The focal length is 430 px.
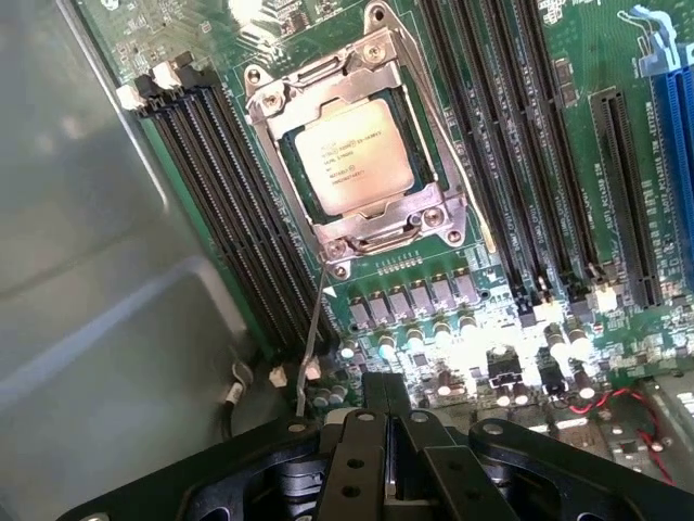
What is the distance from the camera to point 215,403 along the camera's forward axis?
0.20 m

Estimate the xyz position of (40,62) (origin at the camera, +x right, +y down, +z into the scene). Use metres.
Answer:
(-0.117, -0.078, 0.161)

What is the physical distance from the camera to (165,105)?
0.18 meters

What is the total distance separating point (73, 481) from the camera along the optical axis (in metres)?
0.13

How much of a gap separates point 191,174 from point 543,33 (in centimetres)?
15.5

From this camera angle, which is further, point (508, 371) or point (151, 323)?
point (508, 371)

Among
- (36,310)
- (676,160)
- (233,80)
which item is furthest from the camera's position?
(233,80)

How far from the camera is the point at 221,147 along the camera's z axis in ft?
0.62

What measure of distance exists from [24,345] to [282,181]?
114 mm

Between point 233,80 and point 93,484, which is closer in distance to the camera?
point 93,484

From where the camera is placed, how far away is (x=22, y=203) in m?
0.14

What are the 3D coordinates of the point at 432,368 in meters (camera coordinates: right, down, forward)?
(0.044, 0.053, 0.219)

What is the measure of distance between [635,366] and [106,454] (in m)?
0.22

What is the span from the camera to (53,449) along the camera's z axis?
5.10 inches

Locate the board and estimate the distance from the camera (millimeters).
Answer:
(418, 264), 197 millimeters

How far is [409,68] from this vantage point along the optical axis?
15.7cm

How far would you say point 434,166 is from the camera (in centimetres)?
17.7

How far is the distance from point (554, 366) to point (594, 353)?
0.061ft
